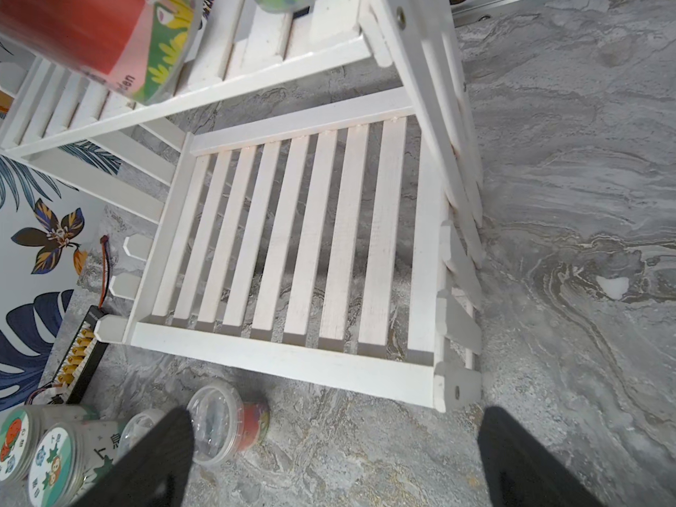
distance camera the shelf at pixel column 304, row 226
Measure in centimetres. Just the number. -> 28.7
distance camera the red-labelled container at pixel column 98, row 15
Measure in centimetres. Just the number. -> 12.9
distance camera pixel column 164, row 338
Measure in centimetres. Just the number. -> 31.0
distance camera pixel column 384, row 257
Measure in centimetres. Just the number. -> 24.5
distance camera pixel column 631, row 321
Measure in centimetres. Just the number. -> 28.1
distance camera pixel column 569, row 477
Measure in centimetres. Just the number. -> 7.1
